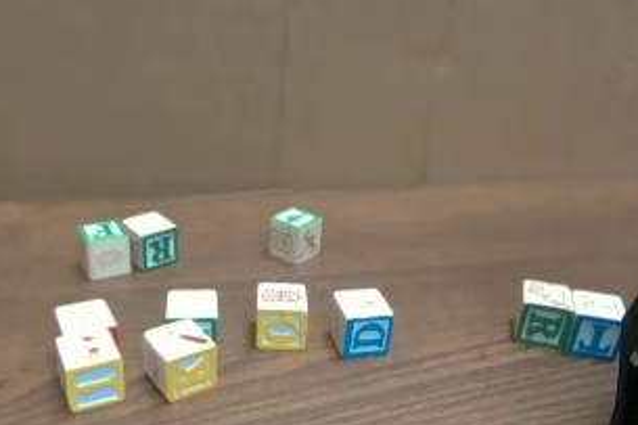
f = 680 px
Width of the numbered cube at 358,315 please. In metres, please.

0.04

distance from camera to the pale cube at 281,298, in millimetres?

417

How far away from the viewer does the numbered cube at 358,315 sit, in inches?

16

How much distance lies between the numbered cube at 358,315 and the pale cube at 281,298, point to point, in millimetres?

48

